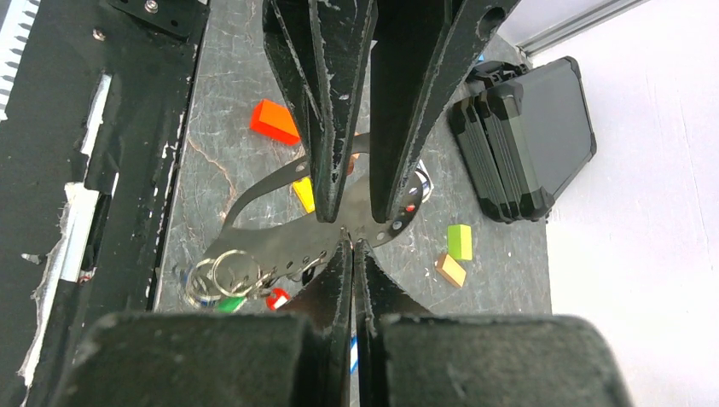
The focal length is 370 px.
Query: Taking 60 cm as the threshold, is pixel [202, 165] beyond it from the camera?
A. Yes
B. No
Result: B.
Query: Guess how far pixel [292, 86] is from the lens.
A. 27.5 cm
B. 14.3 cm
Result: B.
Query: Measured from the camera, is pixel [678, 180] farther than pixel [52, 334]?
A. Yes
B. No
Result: A.
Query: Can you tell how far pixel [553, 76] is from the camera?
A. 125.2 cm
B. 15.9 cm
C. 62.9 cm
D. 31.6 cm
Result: C.
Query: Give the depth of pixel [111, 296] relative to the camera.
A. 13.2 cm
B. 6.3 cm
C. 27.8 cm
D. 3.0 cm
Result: C.
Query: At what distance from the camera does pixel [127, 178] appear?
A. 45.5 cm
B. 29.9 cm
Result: B.
